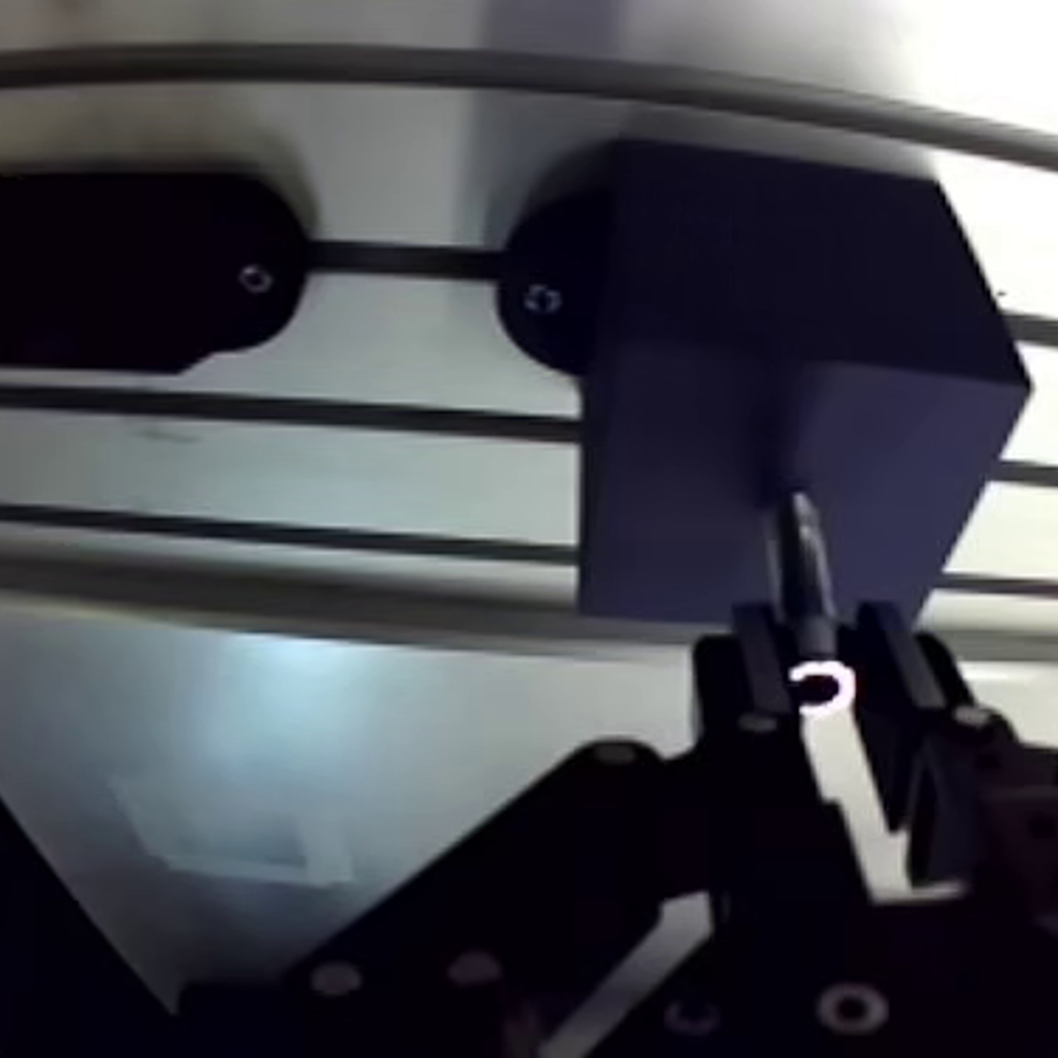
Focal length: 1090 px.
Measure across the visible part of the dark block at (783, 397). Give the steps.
Actual size ≈ 7.7 cm
Edge pixels: (586, 374), (1011, 425)
Size in pixels = √((1011 - 586)² + (425 - 374)²) = 428 px
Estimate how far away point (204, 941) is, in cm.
54.1
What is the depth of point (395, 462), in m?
0.291
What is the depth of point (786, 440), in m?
0.191
